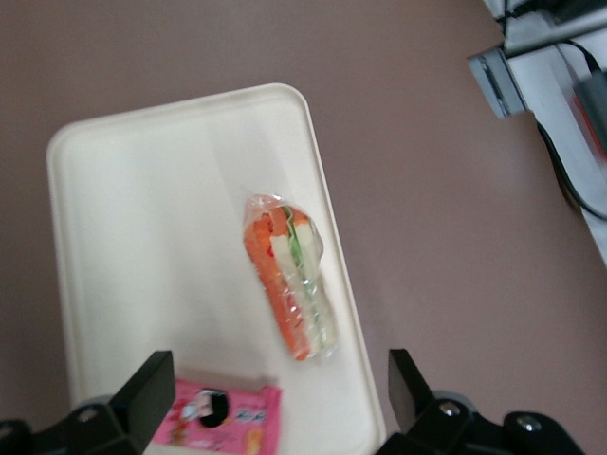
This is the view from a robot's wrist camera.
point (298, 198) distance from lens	0.371 m
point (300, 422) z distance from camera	0.334 m
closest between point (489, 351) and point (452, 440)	Point (452, 440)
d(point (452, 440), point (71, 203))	0.402 m
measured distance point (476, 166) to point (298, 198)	0.188 m
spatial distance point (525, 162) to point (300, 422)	0.344 m
